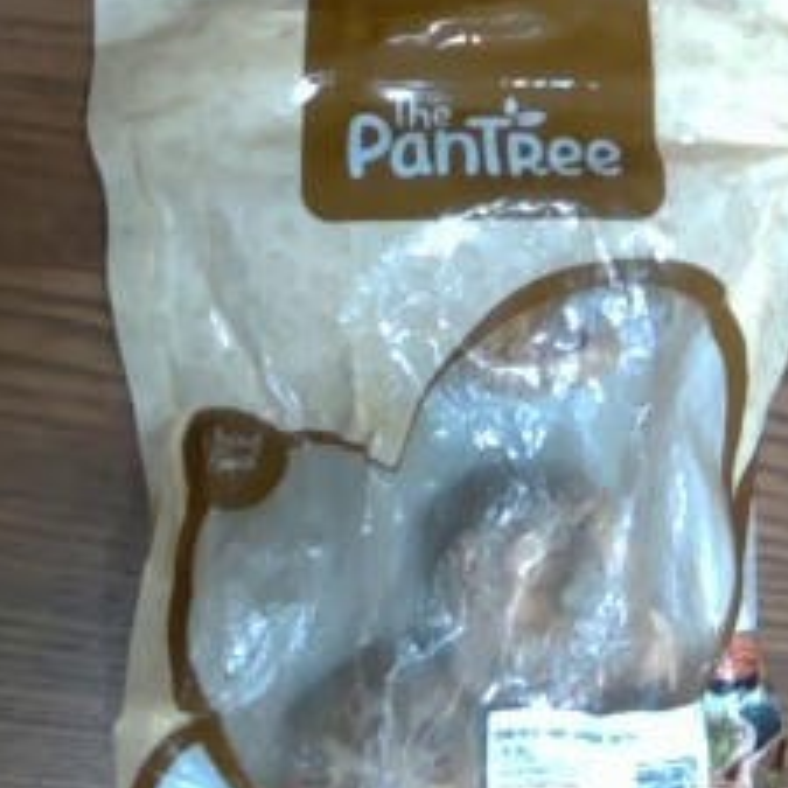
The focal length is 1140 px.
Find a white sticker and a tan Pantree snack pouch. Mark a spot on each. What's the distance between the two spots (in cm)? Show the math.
White sticker: pixel (600, 786), depth ≈ 23.5 cm
Tan Pantree snack pouch: pixel (474, 131), depth ≈ 22.0 cm
Difference in the image plane ≈ 13.6 cm
Depth difference = 23.5 − 22.0 = 1.5 cm
Total distance = √(difference in the image plane² + depth difference²) = √(13.6² + 1.5²) = 13.7 cm
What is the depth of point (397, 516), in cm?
23.0
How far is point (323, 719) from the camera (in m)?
0.232
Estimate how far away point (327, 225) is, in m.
0.218
